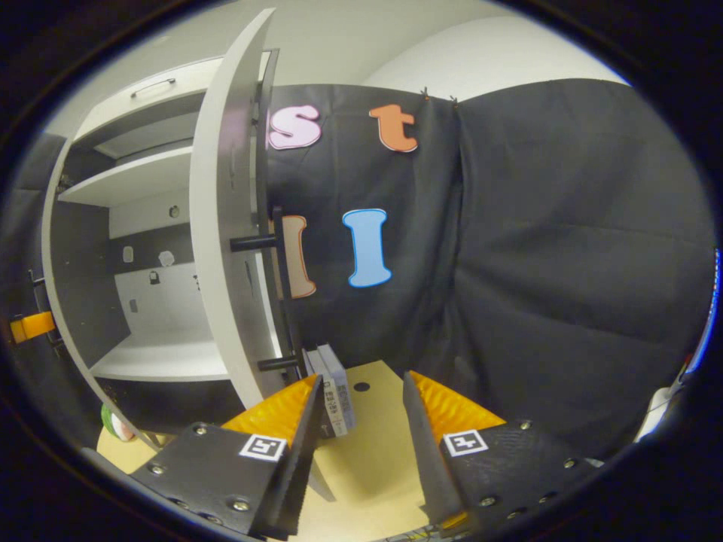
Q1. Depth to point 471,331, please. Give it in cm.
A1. 50.4 cm

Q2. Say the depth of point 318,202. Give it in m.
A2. 0.432 m

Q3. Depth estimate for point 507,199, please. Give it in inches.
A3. 16.0 in

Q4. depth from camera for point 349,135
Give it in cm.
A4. 43.7 cm

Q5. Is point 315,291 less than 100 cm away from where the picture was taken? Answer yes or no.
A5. Yes

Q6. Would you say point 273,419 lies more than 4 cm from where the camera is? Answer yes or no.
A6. Yes

